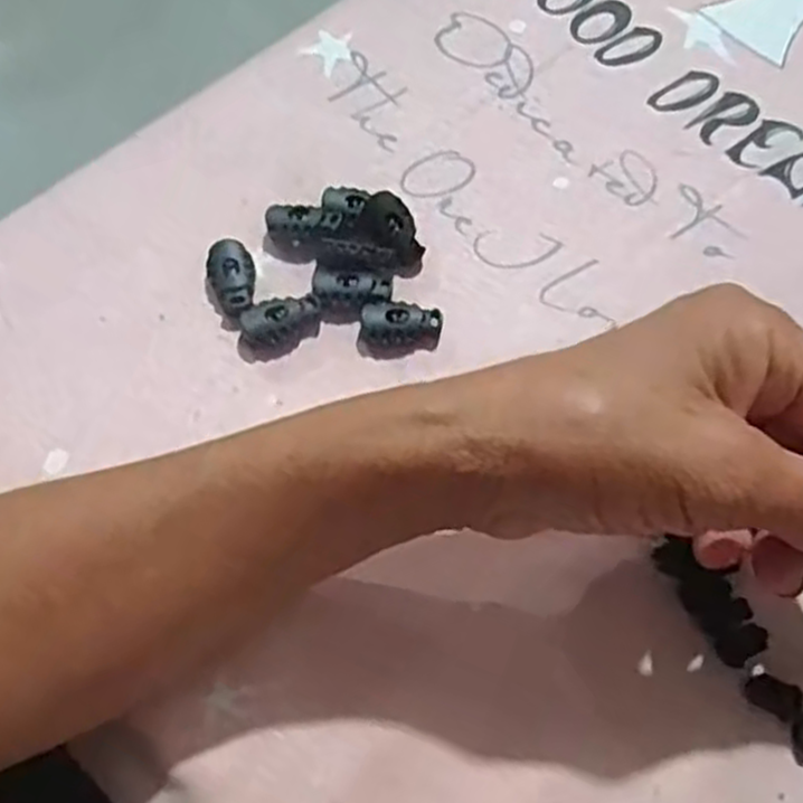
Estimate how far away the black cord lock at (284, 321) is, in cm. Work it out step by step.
Endpoints: (239, 329), (321, 313)
Actual size ≈ 3.0 cm
Size in the image = √((321 − 239)² + (329 − 313)²) = 84 px
Focal length ≈ 860 px
Depth = focal length × actual size / size in the image = 860 × 3.0 / 84 = 30.7 cm
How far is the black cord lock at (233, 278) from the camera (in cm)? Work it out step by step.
Endpoints: (215, 242), (246, 309)
Actual size ≈ 2.7 cm
Size in the image = √((246 − 215)² + (309 − 242)²) = 74 px
Depth = focal length × actual size / size in the image = 860 × 2.7 / 74 = 31.4 cm
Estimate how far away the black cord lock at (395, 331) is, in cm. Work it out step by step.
Endpoints: (360, 327), (442, 327)
Actual size ≈ 2.9 cm
Size in the image = 442 − 360 = 82 px
Depth = focal length × actual size / size in the image = 860 × 2.9 / 82 = 30.4 cm
